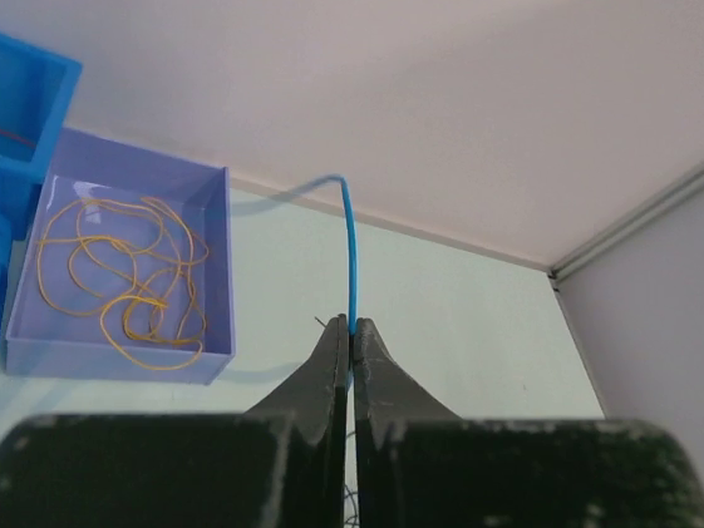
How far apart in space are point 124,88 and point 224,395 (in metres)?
0.35

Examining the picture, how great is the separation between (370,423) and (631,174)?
84.7 centimetres

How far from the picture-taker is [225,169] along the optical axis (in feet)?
1.77

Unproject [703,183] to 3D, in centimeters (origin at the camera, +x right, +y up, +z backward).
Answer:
(56.8, 13.0, -78.1)

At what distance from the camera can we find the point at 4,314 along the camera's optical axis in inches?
16.39

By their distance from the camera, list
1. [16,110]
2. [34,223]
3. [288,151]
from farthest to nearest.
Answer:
1. [288,151]
2. [16,110]
3. [34,223]

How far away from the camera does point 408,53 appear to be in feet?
1.79

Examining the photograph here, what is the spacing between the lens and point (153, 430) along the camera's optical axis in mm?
34

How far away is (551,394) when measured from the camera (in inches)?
28.95

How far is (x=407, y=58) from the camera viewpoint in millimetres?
551

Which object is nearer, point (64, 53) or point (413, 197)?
point (64, 53)

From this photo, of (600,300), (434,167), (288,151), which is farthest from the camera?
(600,300)

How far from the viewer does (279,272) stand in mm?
596

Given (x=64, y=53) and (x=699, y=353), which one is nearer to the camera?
(x=64, y=53)

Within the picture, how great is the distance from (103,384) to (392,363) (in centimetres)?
40.0

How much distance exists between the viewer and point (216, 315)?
0.48m

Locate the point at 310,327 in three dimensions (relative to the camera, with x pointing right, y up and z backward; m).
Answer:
(-0.048, -0.075, -0.574)

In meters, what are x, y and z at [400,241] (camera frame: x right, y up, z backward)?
(0.075, 0.034, -0.751)

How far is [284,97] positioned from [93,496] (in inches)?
22.92

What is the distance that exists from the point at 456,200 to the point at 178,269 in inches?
17.20

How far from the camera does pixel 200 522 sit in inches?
1.19

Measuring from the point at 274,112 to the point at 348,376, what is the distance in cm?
53.5
